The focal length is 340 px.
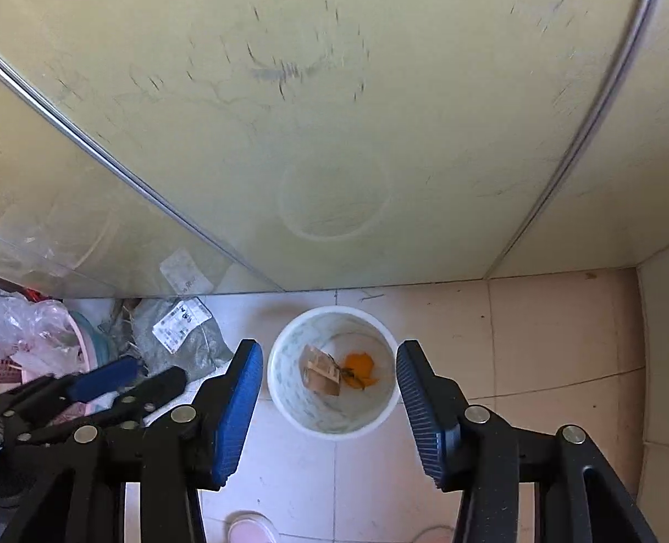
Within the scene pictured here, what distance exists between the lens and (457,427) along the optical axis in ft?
0.244

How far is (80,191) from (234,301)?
1.434ft

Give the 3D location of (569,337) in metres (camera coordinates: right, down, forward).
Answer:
(0.417, 0.118, 0.486)

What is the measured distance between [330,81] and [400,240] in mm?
218

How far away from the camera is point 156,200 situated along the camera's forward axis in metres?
0.244

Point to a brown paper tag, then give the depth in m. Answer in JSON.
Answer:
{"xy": [320, 373], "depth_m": 0.523}

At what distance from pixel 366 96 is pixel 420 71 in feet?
0.100

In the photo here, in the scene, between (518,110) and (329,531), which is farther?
(329,531)

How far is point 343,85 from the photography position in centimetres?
14.2

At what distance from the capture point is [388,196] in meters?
0.250

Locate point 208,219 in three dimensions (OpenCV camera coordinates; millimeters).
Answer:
(-113, -46, 287)

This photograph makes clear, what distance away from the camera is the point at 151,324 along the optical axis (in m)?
0.595

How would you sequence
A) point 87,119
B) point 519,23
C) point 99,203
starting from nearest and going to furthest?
point 519,23, point 87,119, point 99,203

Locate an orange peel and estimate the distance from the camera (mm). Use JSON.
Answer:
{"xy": [361, 365], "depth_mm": 520}

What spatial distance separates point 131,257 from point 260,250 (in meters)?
0.183

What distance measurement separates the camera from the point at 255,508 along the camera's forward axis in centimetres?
52.5

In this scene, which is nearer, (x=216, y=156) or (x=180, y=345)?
(x=216, y=156)

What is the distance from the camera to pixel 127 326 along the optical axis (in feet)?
2.053

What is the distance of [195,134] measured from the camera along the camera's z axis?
171 mm

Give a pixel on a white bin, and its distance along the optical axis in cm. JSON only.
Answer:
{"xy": [292, 409], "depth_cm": 42.9}
